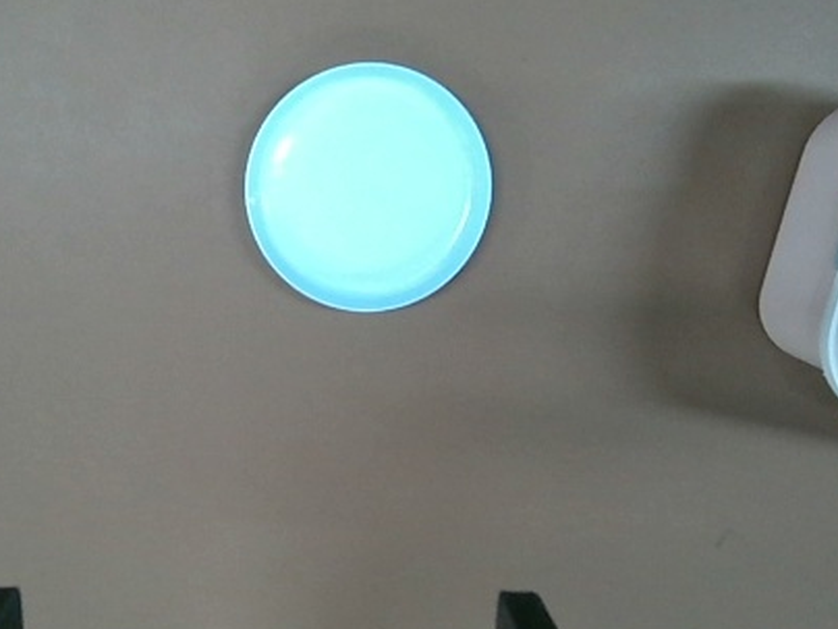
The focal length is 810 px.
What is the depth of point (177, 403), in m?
0.661
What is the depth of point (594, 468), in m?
0.656
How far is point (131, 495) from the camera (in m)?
0.676
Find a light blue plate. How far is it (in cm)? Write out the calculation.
Pixel: (370, 169)
Opposite edges: (368, 63), (368, 310)
Apparent span = 310 - 63 = 247 px
Real span ≈ 18.5 cm
Depth = focal length * real span / apparent span = 810 * 18.5 / 247 = 60.7 cm
